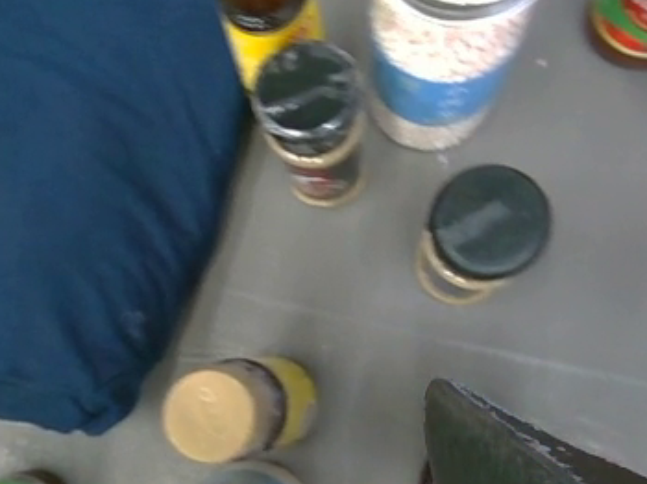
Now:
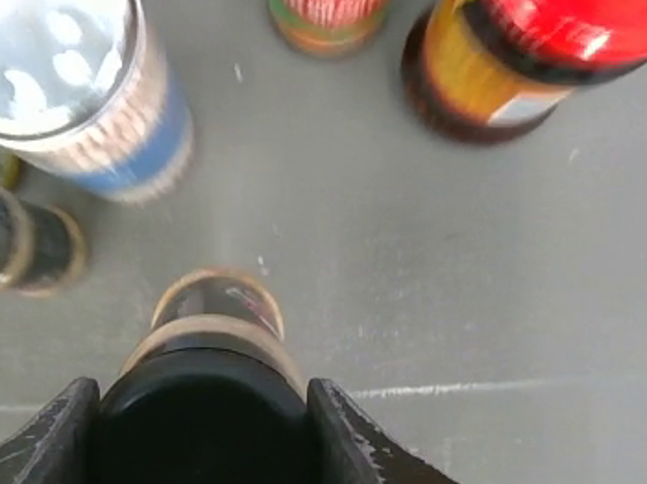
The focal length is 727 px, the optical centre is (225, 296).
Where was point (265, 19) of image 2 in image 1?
[578, 25]
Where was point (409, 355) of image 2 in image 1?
[637, 349]
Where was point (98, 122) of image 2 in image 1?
[499, 19]
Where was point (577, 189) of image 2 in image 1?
out of view
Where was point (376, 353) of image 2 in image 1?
[605, 339]
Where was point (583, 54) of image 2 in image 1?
out of view
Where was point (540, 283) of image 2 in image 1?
out of view
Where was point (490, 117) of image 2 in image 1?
out of view
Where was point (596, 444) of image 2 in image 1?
out of view
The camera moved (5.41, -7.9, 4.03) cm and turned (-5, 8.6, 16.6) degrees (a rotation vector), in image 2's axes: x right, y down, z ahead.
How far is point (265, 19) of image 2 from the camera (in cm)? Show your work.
In image 1: (578, 25)
Lens distortion: small
Corrected for the turn = (578, 25) rotated by (5, -8.6, -16.6) degrees = (366, -108)
Shift in y = -108 - 19 = -127 px
Pixels from centre = -108 - 296 = -404 px
Depth = (focal length × move down - pixels from centre × move ahead) / shift = (727 × (-7.9) - (-404) × 4.03) / (-127) = (-5743.3 - (-1628.12)) / (-127) = -4115.18 / (-127) = 32.4 cm
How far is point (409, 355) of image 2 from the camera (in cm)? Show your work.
In image 1: (637, 349)
Lens distortion: small
Corrected for the turn = (637, 349) rotated by (5, -8.6, -16.6) degrees = (495, 188)
Shift in y = 188 - 355 = -167 px
Pixels from centre = 188 - 296 = -108 px
Depth = (focal length × move down - pixels from centre × move ahead) / shift = (727 × (-7.9) - (-108) × 4.03) / (-167) = (-5743.3 - (-435.24)) / (-167) = -5308.06 / (-167) = 31.8 cm
